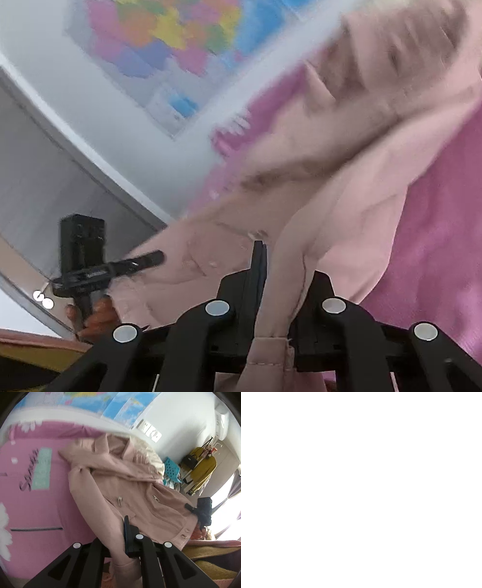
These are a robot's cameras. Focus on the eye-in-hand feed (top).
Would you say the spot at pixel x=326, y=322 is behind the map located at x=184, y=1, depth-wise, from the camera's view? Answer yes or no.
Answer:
No
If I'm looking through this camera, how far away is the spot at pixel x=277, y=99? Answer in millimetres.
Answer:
Around 729 mm
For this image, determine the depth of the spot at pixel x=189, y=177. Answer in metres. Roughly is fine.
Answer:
Around 1.32 m
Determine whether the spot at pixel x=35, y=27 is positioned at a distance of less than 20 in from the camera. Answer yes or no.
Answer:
No
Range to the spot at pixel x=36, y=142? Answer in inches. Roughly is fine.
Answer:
Around 58 in
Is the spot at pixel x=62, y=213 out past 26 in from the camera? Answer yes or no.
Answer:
Yes
